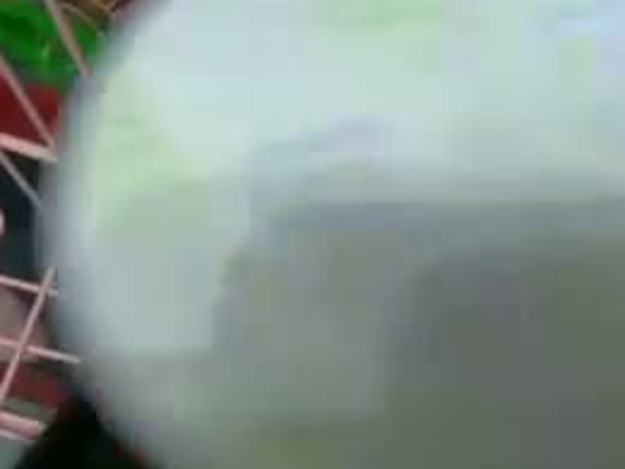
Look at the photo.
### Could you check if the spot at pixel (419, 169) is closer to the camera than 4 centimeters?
no

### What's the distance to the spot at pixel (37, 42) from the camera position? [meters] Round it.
0.42 meters

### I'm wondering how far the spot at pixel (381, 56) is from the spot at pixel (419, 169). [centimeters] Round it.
1 centimeter

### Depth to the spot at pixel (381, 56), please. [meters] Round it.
0.07 meters

